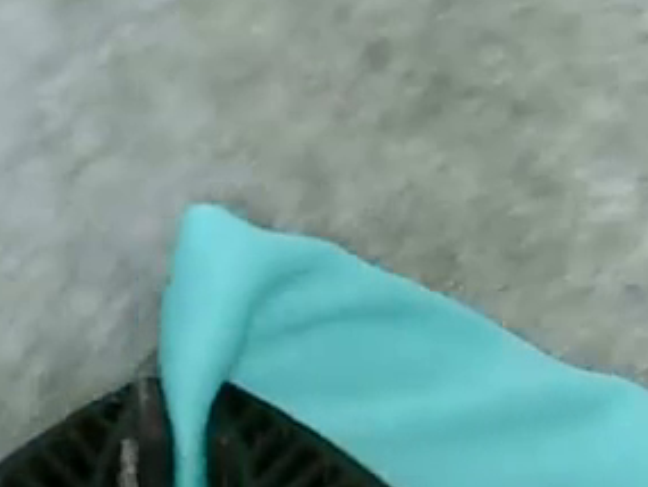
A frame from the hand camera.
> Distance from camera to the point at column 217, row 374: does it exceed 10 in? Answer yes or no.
No
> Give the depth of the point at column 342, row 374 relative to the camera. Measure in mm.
Roughly 139 mm from the viewpoint.
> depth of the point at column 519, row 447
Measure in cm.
Maybe 14.1 cm.
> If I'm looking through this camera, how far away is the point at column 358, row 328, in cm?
The depth is 14.0 cm.
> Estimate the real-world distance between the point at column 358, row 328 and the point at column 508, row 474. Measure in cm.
The distance is about 2.7 cm.
